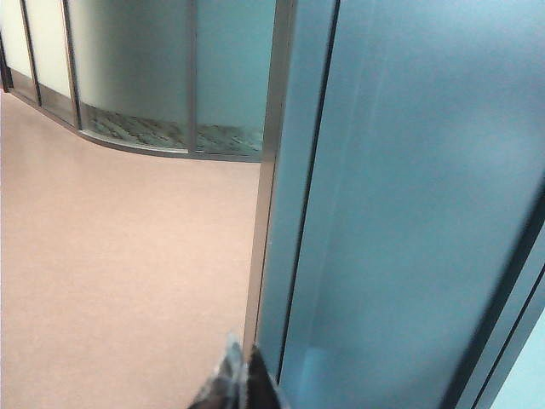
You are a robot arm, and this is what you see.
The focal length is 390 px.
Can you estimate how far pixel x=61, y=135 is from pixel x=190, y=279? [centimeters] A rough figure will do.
203cm
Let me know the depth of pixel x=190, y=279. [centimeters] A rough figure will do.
166cm
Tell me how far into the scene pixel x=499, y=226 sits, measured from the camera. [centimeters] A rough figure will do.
37cm
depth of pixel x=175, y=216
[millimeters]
2110mm
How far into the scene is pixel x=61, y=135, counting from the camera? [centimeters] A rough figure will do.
297cm
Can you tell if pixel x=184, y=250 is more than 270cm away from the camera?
No
